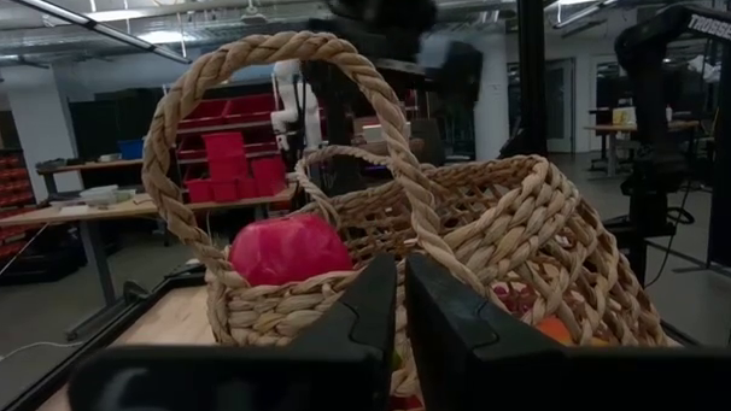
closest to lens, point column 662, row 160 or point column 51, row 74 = Point column 662, row 160
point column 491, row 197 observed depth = 0.304 m
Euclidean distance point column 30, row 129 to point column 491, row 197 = 6.125 m
